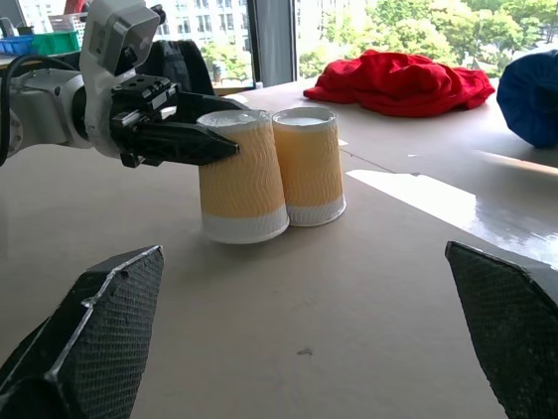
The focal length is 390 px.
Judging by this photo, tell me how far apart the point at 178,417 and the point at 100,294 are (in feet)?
0.488

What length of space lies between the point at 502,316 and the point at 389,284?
0.623ft

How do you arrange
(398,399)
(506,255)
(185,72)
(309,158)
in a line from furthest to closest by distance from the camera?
(185,72)
(309,158)
(398,399)
(506,255)

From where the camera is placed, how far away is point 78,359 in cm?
6.1

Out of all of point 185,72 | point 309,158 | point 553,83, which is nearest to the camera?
point 309,158

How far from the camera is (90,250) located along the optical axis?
0.320 metres

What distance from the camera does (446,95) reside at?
0.569 m

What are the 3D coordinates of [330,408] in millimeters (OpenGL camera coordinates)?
(25, -96, -189)

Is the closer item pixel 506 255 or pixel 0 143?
pixel 506 255

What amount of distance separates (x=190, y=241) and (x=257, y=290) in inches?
3.39

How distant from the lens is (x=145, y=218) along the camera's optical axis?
359mm

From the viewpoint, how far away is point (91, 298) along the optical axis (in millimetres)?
68

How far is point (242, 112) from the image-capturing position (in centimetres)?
29.7

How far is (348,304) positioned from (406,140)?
30.1cm

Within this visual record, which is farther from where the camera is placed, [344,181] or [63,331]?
[344,181]

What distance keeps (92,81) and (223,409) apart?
236 millimetres

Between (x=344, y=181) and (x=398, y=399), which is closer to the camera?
(x=398, y=399)

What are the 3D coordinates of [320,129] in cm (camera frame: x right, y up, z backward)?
(3.2, 6.2, -30.8)

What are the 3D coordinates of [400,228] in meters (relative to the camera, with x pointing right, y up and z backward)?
(0.099, -0.016, -0.322)

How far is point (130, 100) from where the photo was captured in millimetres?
277

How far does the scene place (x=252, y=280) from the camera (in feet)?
0.903

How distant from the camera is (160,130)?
0.265 meters

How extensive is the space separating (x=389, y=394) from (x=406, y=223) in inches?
6.46
